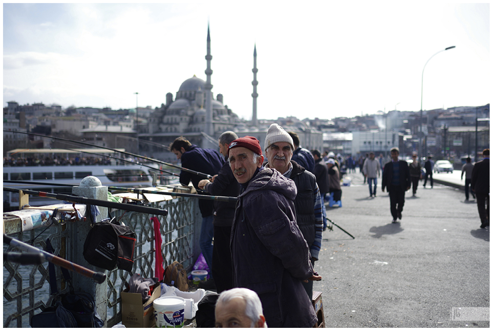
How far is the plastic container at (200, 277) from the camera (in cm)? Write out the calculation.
Endpoints: (191, 274), (207, 274)
True size ≈ 20.0 cm
Apparent size = 207 - 191 = 16 px
Focal length ≈ 410 px
Distance from the camera = focal length × true size / apparent size = 410 × 20.0 / 16 = 512.5 cm
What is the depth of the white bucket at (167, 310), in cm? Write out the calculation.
Endpoints: (153, 305), (185, 305)
True size ≈ 28.2 cm
Apparent size = 185 - 153 = 32 px
Distance from the camera = focal length × true size / apparent size = 410 × 28.2 / 32 = 361.3 cm
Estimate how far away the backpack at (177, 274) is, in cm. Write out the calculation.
Endpoints: (176, 260), (176, 287)
True size ≈ 29.1 cm
Apparent size = 287 - 260 = 27 px
Distance from the camera = focal length × true size / apparent size = 410 × 29.1 / 27 = 441.9 cm
